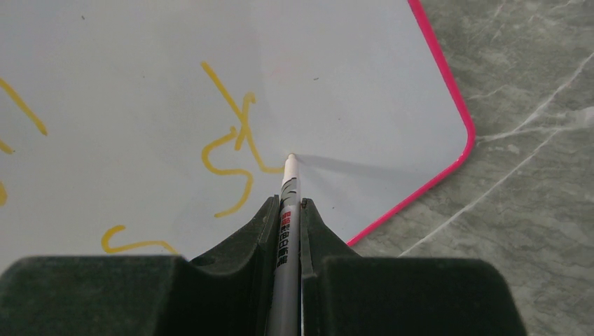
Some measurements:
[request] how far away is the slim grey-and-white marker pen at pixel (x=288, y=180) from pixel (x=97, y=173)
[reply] 10.7 centimetres
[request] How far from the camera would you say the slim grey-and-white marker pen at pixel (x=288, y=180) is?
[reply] 15.3 centimetres
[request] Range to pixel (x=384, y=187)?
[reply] 21.6 centimetres
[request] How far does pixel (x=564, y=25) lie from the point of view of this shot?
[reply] 23.3 centimetres
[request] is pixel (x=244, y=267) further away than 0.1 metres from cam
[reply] nope
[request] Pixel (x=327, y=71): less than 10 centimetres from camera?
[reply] nope
